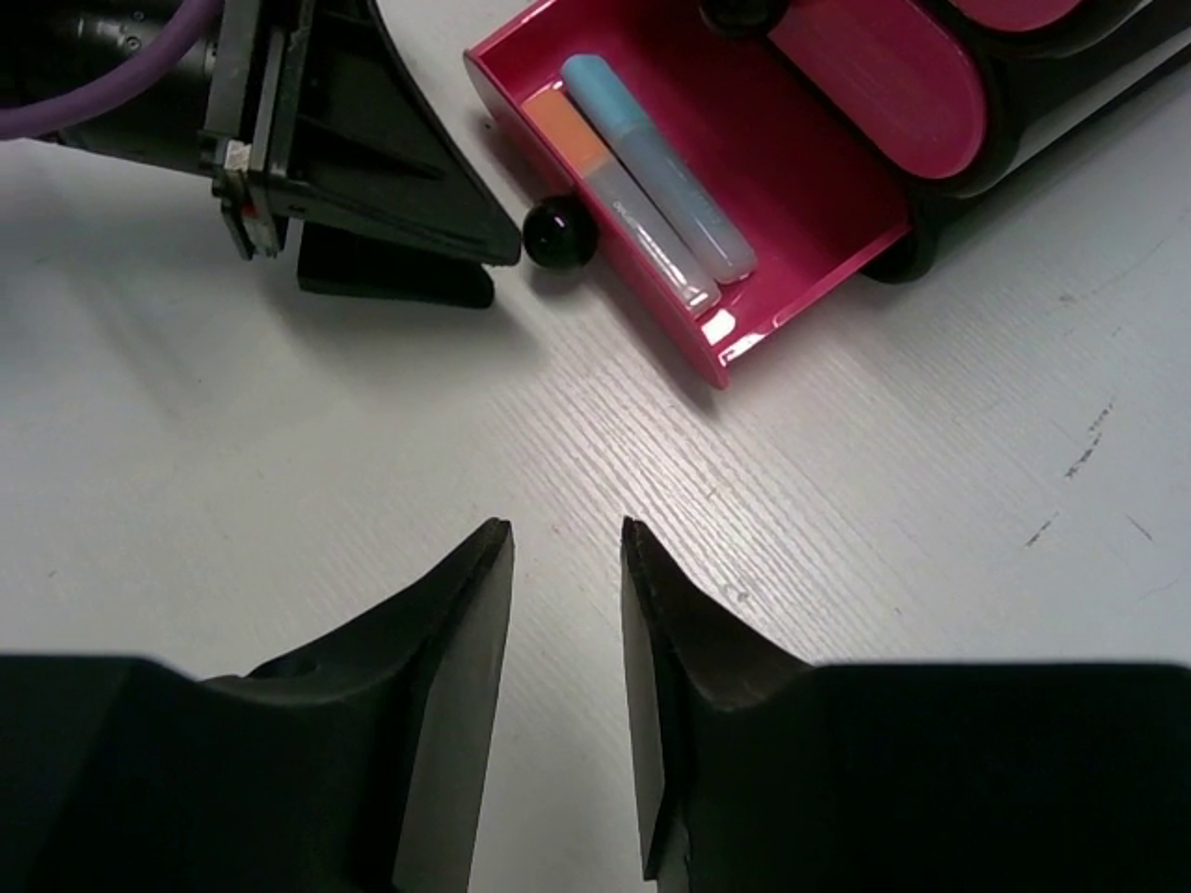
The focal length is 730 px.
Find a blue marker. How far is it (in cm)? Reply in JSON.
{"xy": [598, 92], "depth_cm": 29.7}
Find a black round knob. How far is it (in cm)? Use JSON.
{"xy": [561, 233], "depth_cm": 28.2}
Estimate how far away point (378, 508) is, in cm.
29.0
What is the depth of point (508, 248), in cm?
25.2
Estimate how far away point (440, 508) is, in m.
0.29
